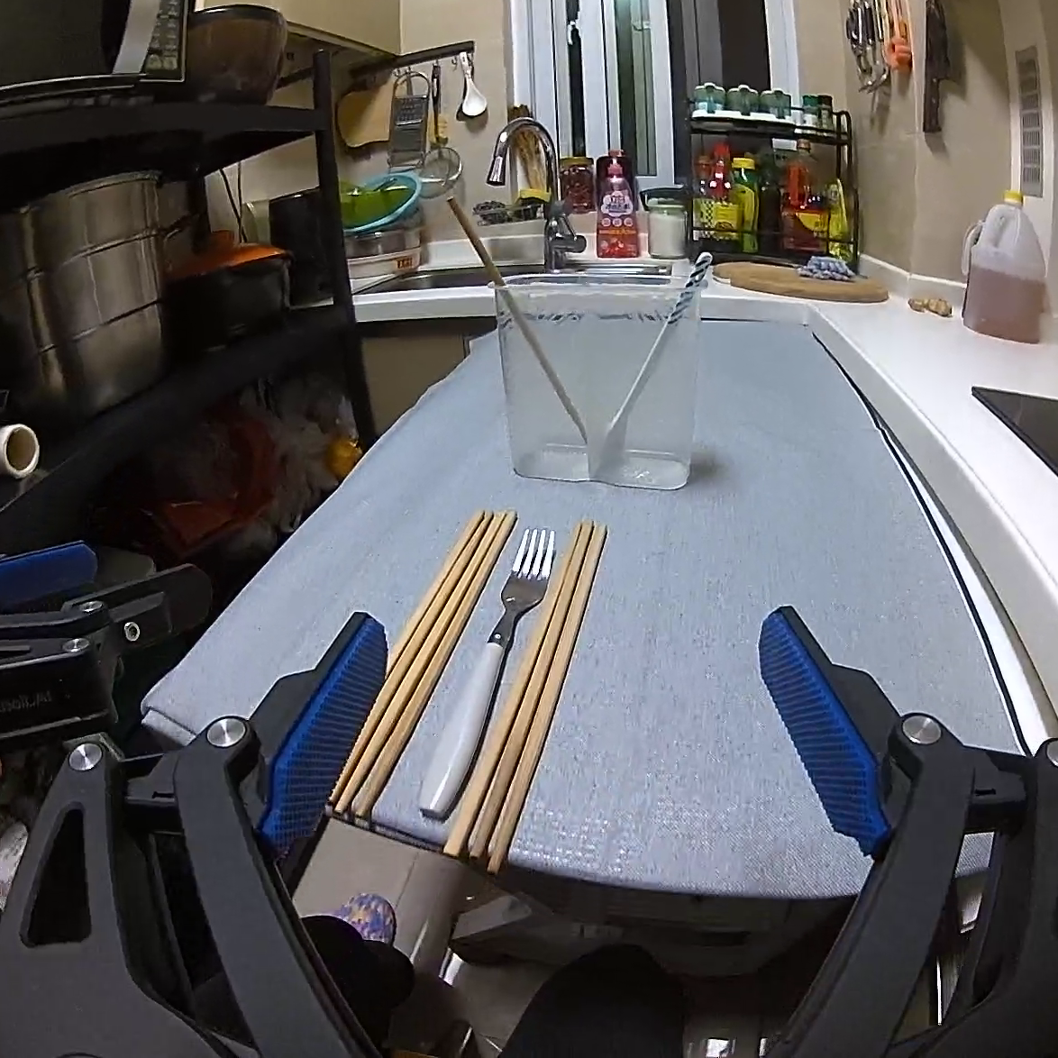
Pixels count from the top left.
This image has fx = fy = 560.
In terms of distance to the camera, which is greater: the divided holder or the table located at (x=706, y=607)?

divided holder

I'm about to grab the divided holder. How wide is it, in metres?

0.145

